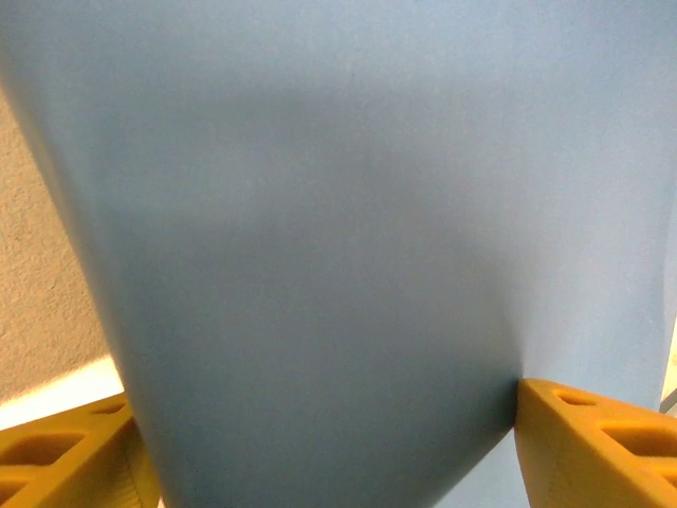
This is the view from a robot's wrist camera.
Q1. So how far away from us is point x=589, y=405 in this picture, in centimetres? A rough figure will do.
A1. approximately 8cm

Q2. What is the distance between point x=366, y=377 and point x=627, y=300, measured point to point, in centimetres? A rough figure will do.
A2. approximately 8cm

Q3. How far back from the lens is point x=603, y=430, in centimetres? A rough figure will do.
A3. approximately 7cm

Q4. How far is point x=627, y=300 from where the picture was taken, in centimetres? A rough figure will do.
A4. approximately 11cm

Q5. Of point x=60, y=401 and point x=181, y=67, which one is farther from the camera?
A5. point x=60, y=401

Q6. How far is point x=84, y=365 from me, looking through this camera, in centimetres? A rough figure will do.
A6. approximately 11cm

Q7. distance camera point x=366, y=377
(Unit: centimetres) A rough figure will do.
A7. approximately 7cm

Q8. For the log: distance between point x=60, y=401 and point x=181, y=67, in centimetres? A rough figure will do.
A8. approximately 10cm

